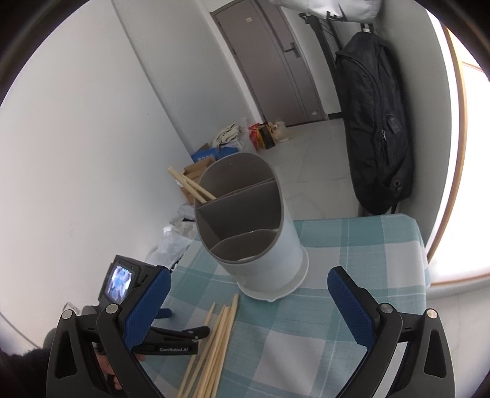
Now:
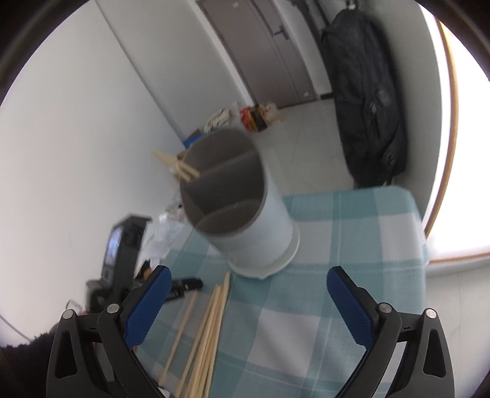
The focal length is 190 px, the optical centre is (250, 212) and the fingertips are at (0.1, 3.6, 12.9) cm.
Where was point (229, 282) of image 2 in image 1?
[237, 303]
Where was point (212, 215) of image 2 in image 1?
[227, 240]
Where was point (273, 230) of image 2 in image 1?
[286, 258]
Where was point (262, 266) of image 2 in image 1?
[272, 290]
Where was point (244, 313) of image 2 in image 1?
[251, 335]
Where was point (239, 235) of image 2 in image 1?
[253, 262]
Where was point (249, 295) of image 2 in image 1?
[257, 317]
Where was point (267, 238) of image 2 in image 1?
[279, 265]
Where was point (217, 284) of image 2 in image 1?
[225, 304]
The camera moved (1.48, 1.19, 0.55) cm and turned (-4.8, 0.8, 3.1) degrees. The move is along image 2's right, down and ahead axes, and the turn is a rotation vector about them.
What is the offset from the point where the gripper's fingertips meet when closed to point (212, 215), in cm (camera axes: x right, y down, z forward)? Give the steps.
Match in image 1: (227, 240)
Lens distortion: small
Corrected for the turn = (227, 240) rotated by (4.8, -0.8, -3.1) degrees = (226, 225)
Disparity in x = 226 − 212 = 14 px
Pixels from centre = 226 − 250 = -24 px
Depth = (focal length × move right − pixels from centre × move ahead) / disparity = (190 × 1.48 − (-24) × 0.55) / 14 = (281.2 − (-13.2)) / 14 = 294.4 / 14 = 21.0 cm
Right of the camera = (x − centre x) × depth / focal length = (212 − 250) × 21.0 / 190 = -4.2 cm
Down from the camera = (y − centre y) × depth / focal length = (215 − 212) × 21.0 / 190 = 0.3 cm
From the fingertips = (right, down, depth) − fingertips = (-4.2, 0.3, 21.0) − (0.1, 3.6, 12.9) = (-4.3, -3.3, 8.1) cm
Would closing now pinch that exact spot? no
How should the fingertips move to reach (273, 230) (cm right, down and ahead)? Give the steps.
Match in image 1: (286, 258)
Lens distortion: small
Corrected for the turn = (286, 258) rotated by (4.8, -0.8, -3.1) degrees = (285, 239)
Disparity in x = 285 − 273 = 12 px
Pixels from centre = 285 − 250 = 35 px
Depth = (focal length × move right − pixels from centre × move ahead) / disparity = (190 × 1.48 − 35 × 0.55) / 12 = (281.2 − 19.25) / 12 = 261.95 / 12 = 21.8 cm
Right of the camera = (x − centre x) × depth / focal length = (273 − 250) × 21.8 / 190 = 2.6 cm
Down from the camera = (y − centre y) × depth / focal length = (230 − 212) × 21.8 / 190 = 2.1 cm
From the fingertips = (right, down, depth) − fingertips = (2.6, 2.1, 21.8) − (0.1, 3.6, 12.9) = (2.5, -1.5, 8.9) cm
Would closing now pinch that exact spot? no
